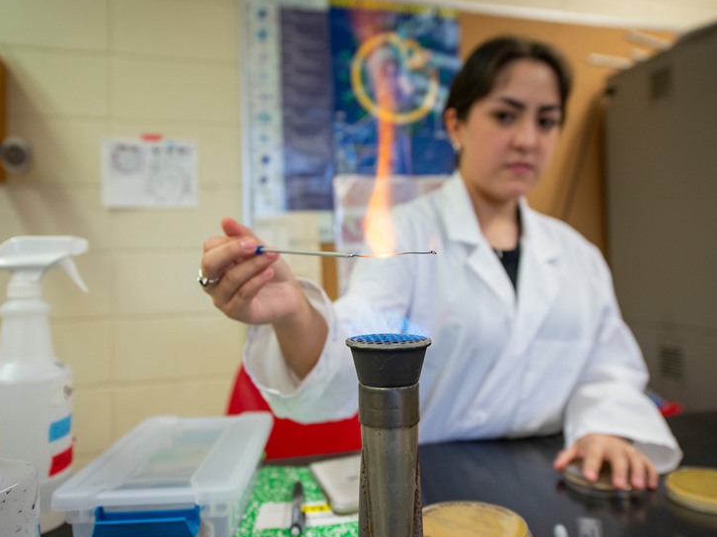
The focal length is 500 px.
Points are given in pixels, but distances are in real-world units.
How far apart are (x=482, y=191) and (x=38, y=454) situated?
44.2 inches

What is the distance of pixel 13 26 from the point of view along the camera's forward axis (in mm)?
1494

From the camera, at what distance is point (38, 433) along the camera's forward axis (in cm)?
54

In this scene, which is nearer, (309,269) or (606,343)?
(606,343)

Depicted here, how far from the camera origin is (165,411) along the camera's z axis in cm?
150

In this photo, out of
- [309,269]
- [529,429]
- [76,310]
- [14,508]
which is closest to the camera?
[14,508]

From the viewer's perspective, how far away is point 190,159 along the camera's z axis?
1.66 metres

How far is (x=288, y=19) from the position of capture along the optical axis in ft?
5.85

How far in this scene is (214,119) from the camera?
1.71 meters

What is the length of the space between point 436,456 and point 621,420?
370 mm

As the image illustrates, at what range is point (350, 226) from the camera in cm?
184

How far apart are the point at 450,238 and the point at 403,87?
0.92m

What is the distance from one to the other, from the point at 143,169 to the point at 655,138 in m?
1.87

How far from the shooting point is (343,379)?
827mm

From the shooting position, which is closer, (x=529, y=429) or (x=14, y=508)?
(x=14, y=508)

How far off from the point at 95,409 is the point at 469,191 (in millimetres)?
1057

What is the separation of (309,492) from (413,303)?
563 millimetres

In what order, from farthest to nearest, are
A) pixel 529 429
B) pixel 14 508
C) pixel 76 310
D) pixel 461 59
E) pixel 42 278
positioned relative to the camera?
pixel 461 59 > pixel 529 429 > pixel 76 310 > pixel 42 278 > pixel 14 508

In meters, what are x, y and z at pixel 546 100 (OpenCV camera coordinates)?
(0.48, -0.43, 1.24)

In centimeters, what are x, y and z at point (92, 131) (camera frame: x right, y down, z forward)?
(-85, -44, 161)

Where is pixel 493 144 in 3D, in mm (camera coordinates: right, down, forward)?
(342, -314, 1236)

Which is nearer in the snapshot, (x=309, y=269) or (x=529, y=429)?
(x=529, y=429)

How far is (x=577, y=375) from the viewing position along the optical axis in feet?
3.98
